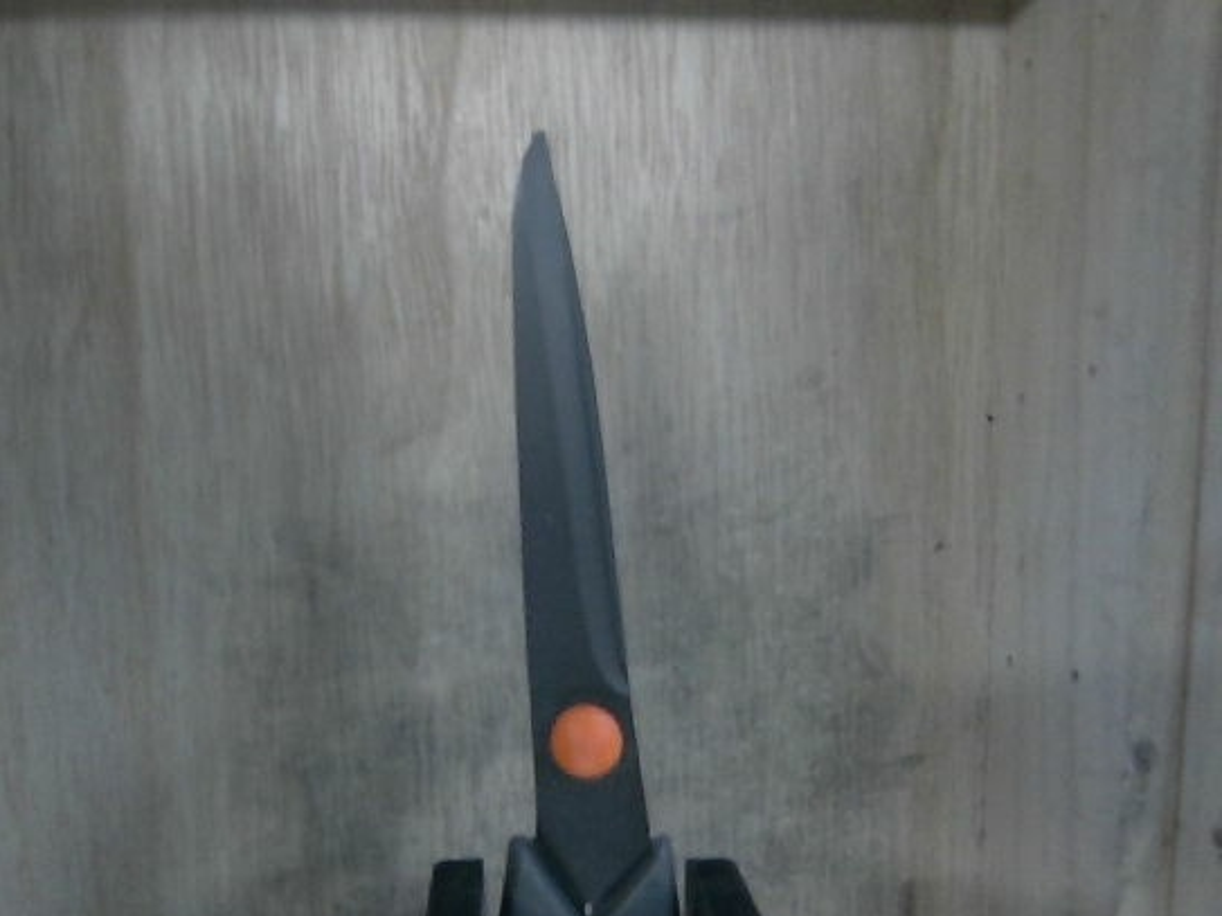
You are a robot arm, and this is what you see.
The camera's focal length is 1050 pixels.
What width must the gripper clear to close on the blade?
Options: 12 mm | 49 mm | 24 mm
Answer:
12 mm
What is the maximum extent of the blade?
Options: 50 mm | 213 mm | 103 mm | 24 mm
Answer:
103 mm
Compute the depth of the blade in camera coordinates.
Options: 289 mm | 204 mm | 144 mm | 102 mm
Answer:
144 mm
